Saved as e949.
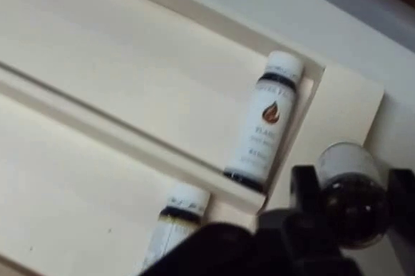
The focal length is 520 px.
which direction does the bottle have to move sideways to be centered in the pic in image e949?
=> left
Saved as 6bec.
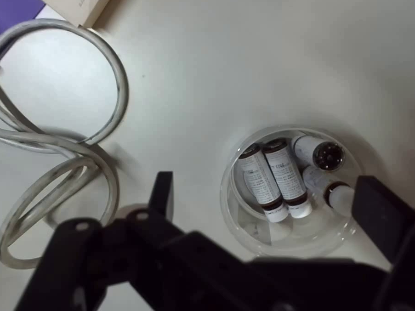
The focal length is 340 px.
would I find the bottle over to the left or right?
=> right
